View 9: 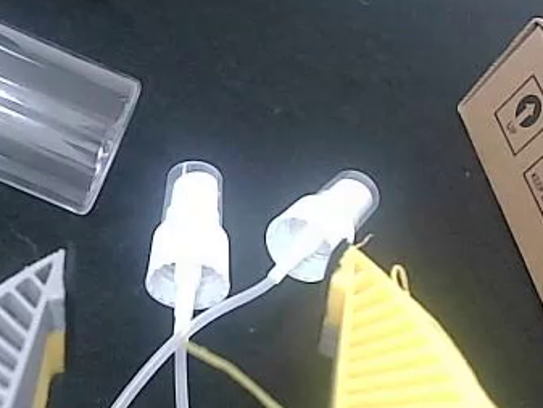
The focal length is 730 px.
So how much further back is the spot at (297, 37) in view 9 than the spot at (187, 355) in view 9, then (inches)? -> 4.8 inches
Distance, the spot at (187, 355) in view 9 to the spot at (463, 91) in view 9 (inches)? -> 8.2 inches
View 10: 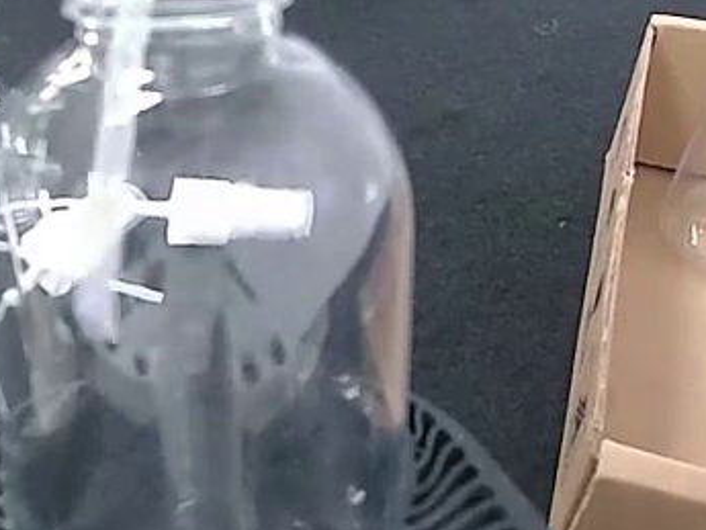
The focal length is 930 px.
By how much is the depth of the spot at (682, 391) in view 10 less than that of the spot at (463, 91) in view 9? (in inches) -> 3.8 inches
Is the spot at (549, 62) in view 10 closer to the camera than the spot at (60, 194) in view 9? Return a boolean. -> False
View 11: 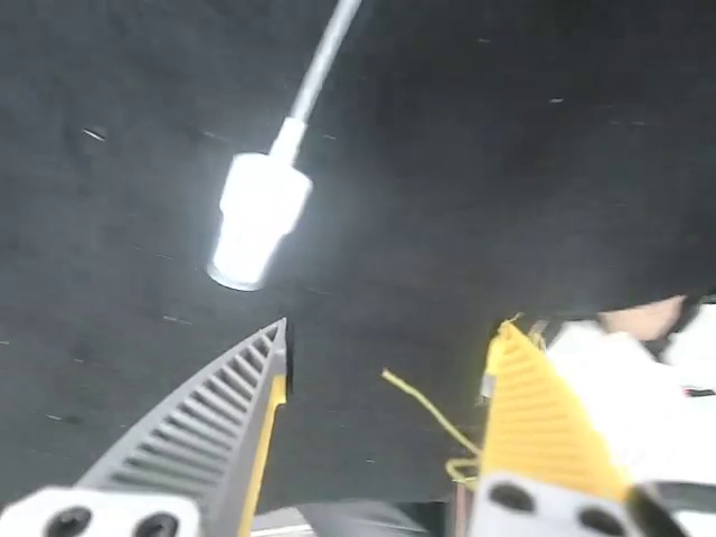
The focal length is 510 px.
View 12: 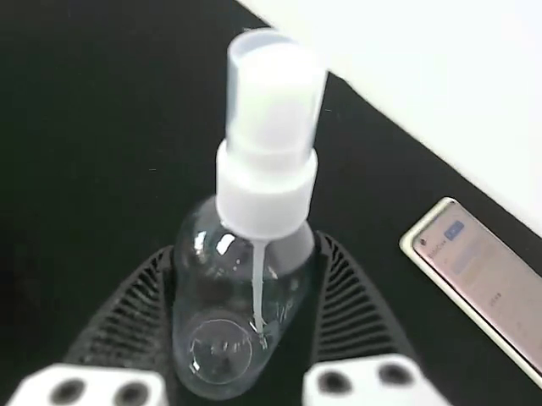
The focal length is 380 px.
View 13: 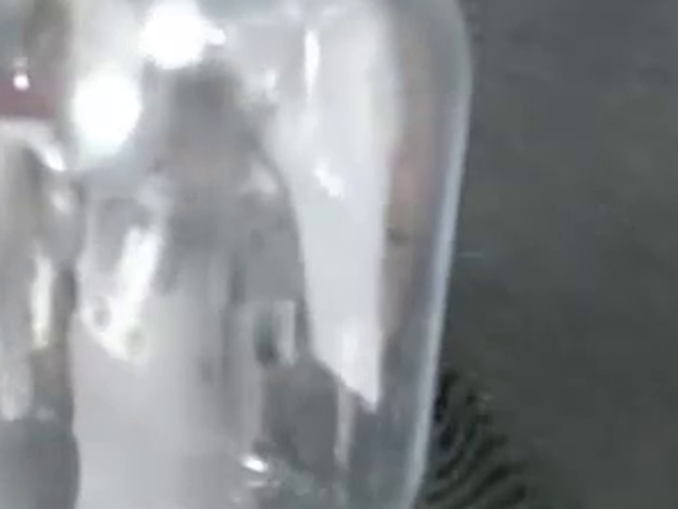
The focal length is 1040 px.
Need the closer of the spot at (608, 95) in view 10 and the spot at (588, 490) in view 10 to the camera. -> The spot at (588, 490) in view 10
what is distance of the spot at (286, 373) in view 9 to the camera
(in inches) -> 8.8 inches
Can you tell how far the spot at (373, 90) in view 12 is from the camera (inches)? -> 15.0 inches
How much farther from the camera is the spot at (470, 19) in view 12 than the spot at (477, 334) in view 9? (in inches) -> 1.7 inches
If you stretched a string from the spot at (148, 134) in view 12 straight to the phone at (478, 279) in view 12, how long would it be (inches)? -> 9.7 inches
